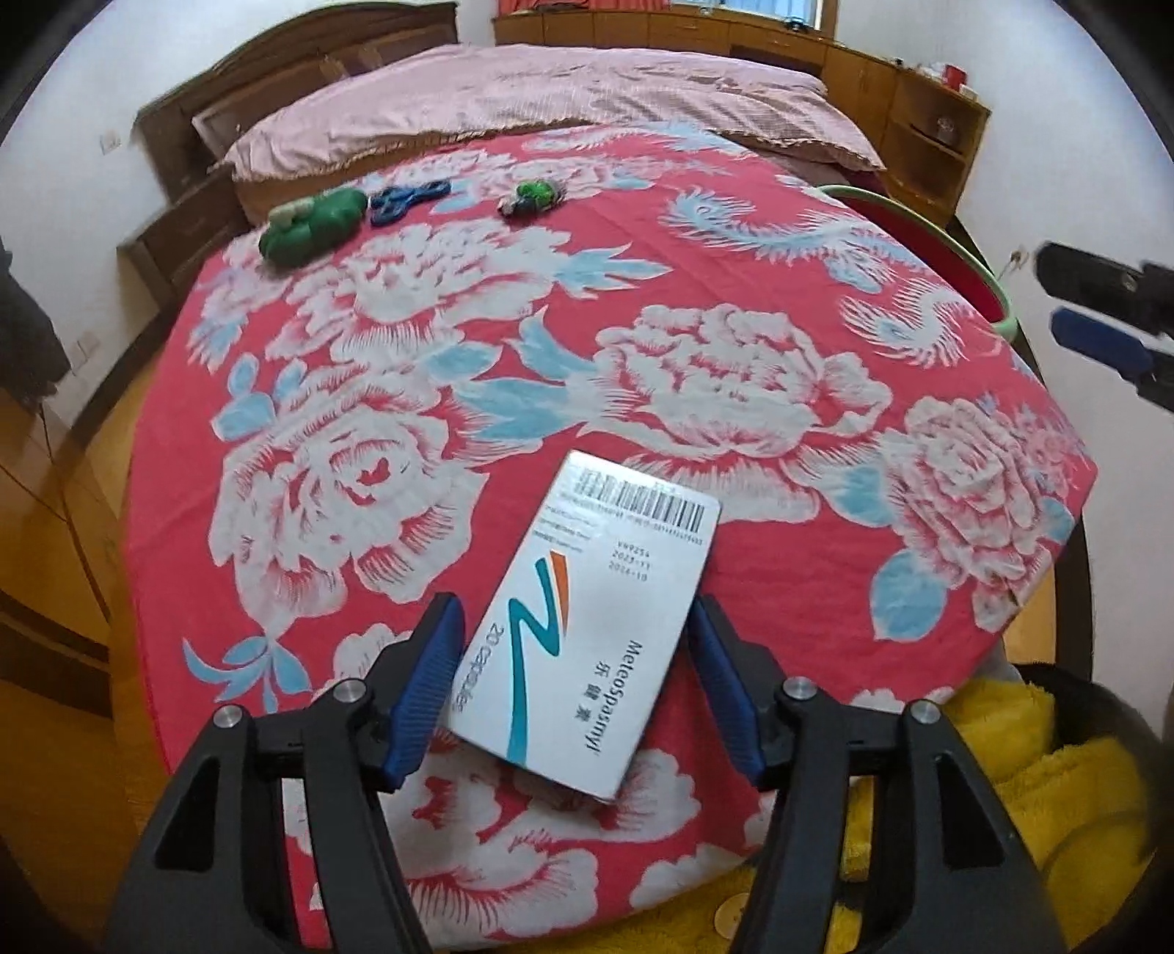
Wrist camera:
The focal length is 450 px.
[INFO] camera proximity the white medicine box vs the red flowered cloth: white medicine box
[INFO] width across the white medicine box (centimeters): 4.9
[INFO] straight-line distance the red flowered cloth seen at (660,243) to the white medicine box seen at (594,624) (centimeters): 21.8
